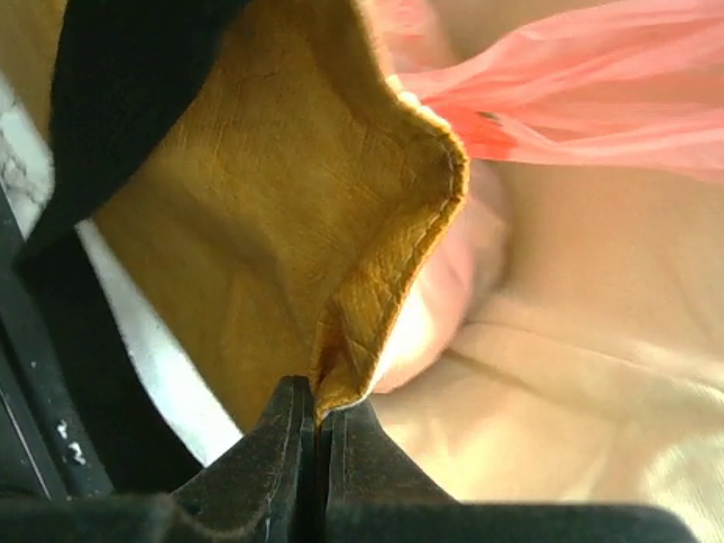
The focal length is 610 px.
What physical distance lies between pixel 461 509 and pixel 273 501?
1.80 inches

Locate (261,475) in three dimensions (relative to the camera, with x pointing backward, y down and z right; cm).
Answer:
(-8.4, 2.8, -1.4)

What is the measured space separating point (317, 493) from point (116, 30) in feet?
0.385

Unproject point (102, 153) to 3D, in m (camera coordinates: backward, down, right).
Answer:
(-0.166, -0.032, -0.070)

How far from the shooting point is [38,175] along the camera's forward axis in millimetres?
341

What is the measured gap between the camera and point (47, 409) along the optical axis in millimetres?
344

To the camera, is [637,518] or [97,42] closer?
[637,518]

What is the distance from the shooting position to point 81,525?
32 mm

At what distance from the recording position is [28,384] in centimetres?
33.9

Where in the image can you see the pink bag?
[660, 80]

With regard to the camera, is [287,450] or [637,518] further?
[287,450]

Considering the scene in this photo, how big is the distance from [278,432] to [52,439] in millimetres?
303

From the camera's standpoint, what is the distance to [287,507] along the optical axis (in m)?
0.072

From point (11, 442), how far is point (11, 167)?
0.152 m

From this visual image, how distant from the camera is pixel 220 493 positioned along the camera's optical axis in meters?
0.077

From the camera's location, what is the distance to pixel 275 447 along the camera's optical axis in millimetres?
96

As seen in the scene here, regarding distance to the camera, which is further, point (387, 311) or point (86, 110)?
point (86, 110)

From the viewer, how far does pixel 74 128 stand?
166mm
